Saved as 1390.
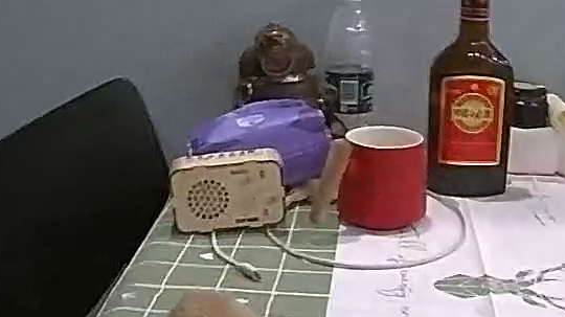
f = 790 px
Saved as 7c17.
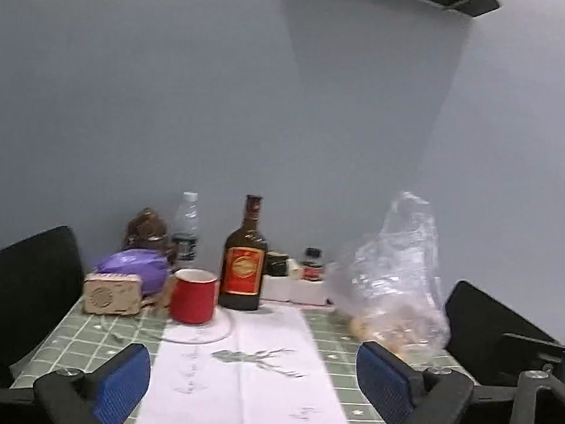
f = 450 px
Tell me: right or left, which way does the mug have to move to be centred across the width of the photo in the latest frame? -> right
